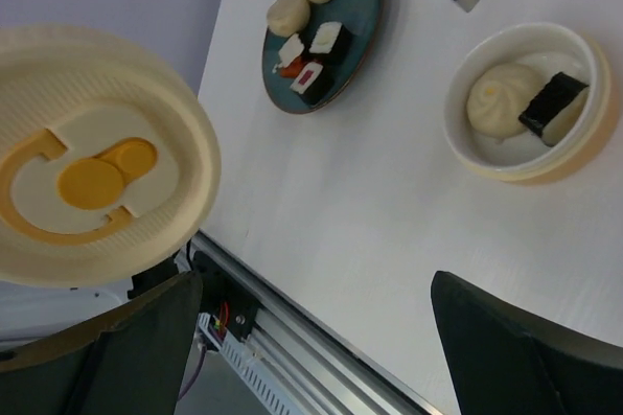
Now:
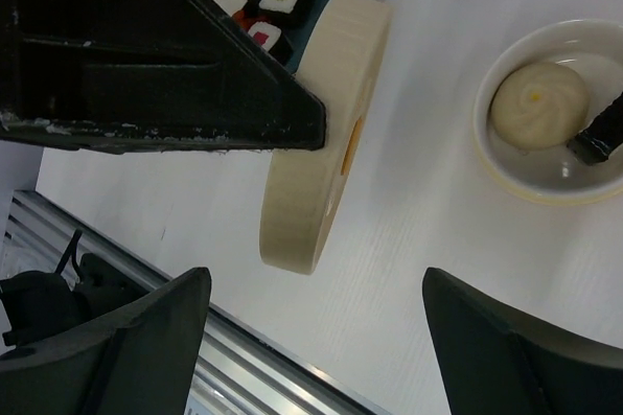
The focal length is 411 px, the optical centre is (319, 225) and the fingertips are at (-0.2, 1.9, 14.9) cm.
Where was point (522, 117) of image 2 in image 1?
[482, 110]
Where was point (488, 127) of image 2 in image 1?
[465, 123]
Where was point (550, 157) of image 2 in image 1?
[518, 140]
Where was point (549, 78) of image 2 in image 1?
[503, 75]
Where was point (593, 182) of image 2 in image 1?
[541, 156]
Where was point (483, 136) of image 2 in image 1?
[453, 130]
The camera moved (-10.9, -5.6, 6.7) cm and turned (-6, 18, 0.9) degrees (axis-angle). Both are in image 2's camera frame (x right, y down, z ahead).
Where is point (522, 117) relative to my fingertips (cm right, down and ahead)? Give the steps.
Same point in image 1: (482, 110)
Lens distortion: small
Without the rotation = (482, 110) rotated by (6, -18, -0.9) degrees = (346, 70)
Disparity in x = 346 − 522 = -176 px
Pixels from centre = 346 − 319 = 27 px
Depth = (focal length × move right − pixels from centre × move ahead) ÷ disparity = (411 × (-10.9) − 27 × 6.7) ÷ (-176) = (-4479.9 − 180.9) ÷ (-176) = -4660.8 ÷ (-176) = 26.5 cm
Right of the camera = (x − centre x) × depth ÷ focal length = (522 − 319) × 26.5 ÷ 411 = 13.1 cm
Down from the camera = (y − centre y) × depth ÷ focal length = (117 − 225) × 26.5 ÷ 411 = -7.0 cm
From the fingertips = (right, down, depth) − fingertips = (13.1, -7.0, 26.5) − (-0.2, 1.9, 14.9) = (13.3, -8.9, 11.6) cm
Between the fingers? no
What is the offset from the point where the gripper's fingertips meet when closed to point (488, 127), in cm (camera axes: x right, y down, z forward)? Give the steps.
Same point in image 1: (465, 123)
Lens distortion: small
Without the rotation = (465, 123) rotated by (6, -18, -0.9) degrees = (330, 82)
Disparity in x = 330 − 488 = -158 px
Pixels from centre = 330 − 319 = 11 px
Depth = (focal length × move right − pixels from centre × move ahead) ÷ disparity = (411 × (-10.9) − 11 × 6.7) ÷ (-158) = (-4479.9 − 73.7) ÷ (-158) = -4553.6 ÷ (-158) = 28.8 cm
Right of the camera = (x − centre x) × depth ÷ focal length = (488 − 319) × 28.8 ÷ 411 = 11.8 cm
Down from the camera = (y − centre y) × depth ÷ focal length = (127 − 225) × 28.8 ÷ 411 = -6.9 cm
From the fingertips = (right, down, depth) − fingertips = (11.8, -6.9, 28.8) − (-0.2, 1.9, 14.9) = (12.0, -8.8, 13.9) cm
Between the fingers? no
